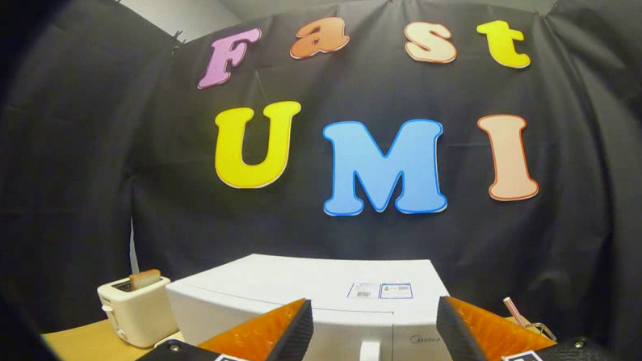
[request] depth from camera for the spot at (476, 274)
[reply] 22.3 inches
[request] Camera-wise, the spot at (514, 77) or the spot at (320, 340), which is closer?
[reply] The spot at (320, 340)
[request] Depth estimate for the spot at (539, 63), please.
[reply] 22.8 inches
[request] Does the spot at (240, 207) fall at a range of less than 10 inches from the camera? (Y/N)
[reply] N
